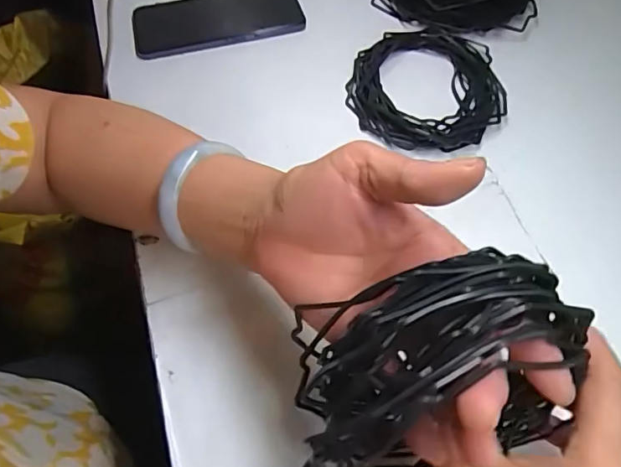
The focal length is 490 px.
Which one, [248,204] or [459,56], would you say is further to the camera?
[459,56]

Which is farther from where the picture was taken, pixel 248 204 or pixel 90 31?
pixel 90 31

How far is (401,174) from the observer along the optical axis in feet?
0.622

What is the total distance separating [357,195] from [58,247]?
0.628 metres

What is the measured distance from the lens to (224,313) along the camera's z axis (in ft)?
1.093

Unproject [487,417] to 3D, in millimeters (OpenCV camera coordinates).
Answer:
(57, 59, 160)

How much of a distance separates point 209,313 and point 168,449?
3.35 inches

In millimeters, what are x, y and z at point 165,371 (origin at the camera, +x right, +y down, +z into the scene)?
(-92, 87, 312)

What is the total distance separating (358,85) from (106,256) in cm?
47.4

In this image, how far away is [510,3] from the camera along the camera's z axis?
45.1 centimetres

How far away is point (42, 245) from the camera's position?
2.317 feet

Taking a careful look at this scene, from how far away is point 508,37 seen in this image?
18.55 inches

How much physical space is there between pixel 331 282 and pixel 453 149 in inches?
8.72

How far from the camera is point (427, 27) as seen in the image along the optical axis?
46.9 cm

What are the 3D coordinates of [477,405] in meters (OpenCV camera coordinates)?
(0.054, 0.055, 0.160)

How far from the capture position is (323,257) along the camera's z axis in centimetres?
22.9

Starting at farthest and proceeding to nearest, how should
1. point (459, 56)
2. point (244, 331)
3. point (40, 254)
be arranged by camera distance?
point (40, 254), point (459, 56), point (244, 331)

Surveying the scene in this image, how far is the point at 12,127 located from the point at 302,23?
0.920 ft

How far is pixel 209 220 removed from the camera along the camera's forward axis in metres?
0.273

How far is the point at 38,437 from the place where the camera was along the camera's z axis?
40.6cm

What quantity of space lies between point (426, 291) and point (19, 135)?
0.274 metres

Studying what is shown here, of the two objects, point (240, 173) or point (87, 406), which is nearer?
point (240, 173)

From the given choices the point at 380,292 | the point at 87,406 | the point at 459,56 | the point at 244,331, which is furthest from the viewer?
the point at 87,406
